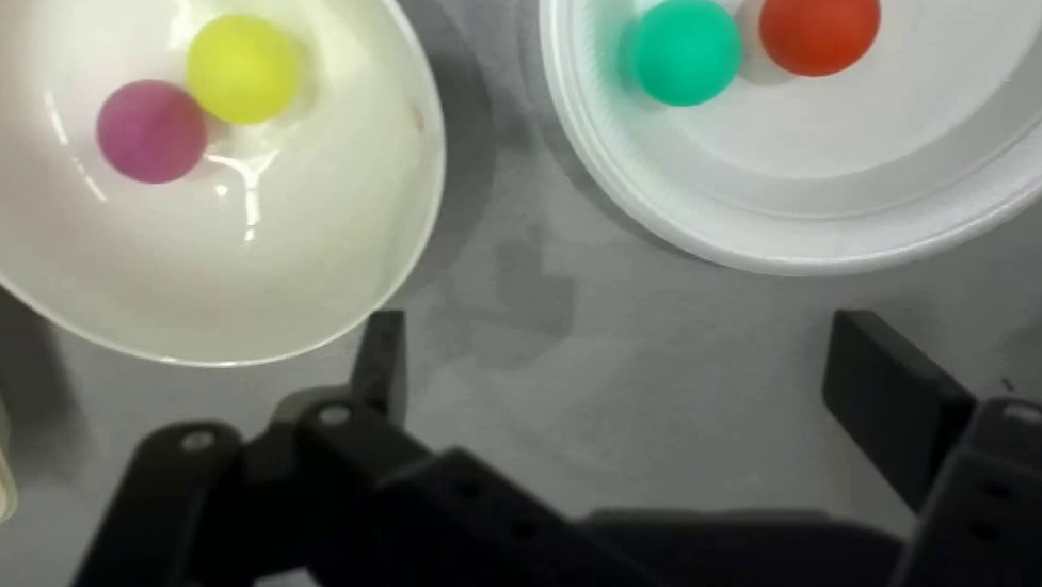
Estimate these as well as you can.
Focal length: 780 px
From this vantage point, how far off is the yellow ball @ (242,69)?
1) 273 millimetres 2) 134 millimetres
1
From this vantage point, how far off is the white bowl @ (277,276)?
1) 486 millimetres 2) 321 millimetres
2
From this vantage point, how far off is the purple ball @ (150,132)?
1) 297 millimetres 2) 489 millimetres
1
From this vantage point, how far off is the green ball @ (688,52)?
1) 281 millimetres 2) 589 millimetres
1
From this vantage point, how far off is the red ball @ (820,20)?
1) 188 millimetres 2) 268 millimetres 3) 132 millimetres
2
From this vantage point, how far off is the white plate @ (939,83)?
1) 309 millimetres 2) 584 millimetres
1
